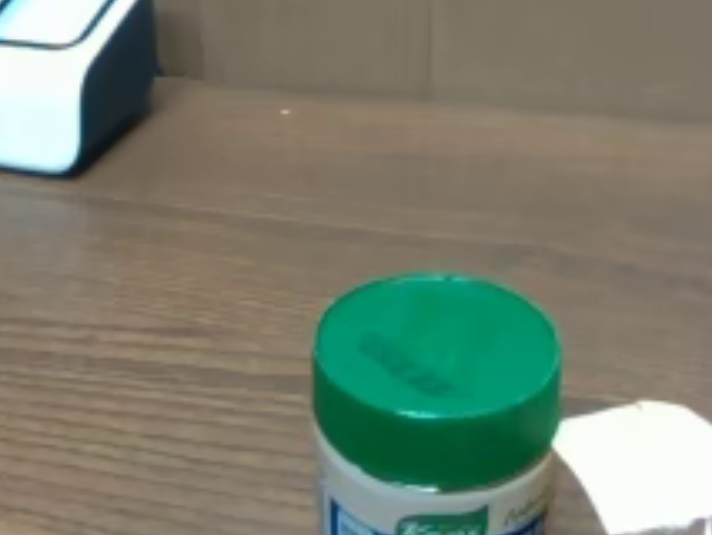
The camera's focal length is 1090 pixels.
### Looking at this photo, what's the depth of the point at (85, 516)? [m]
The point at (85, 516) sits about 0.357 m away.

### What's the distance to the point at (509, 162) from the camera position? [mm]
Estimated at 572 mm.

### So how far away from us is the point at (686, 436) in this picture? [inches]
Around 11.7 in.

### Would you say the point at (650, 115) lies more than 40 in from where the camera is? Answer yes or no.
No

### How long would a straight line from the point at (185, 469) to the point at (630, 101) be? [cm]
Just about 35.5 cm.

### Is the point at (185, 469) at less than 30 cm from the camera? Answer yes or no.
No

